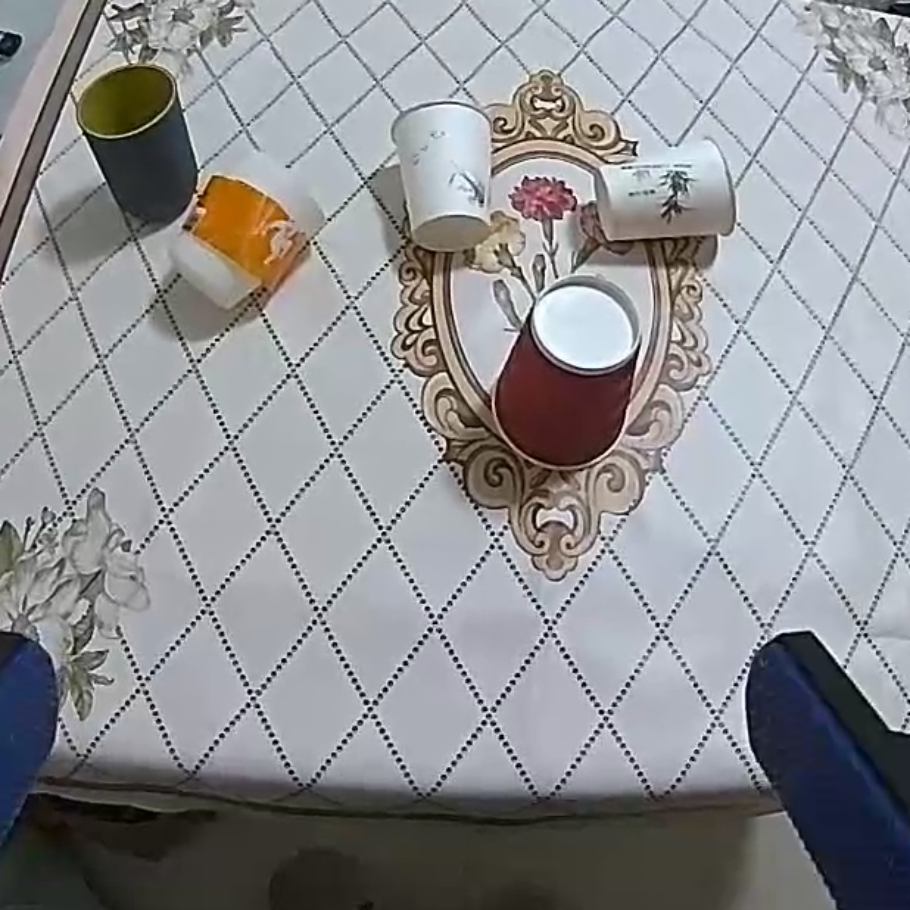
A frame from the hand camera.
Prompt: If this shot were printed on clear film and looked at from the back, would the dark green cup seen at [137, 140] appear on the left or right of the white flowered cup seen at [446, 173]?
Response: right

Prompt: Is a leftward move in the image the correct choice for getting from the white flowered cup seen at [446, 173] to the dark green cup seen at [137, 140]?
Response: yes

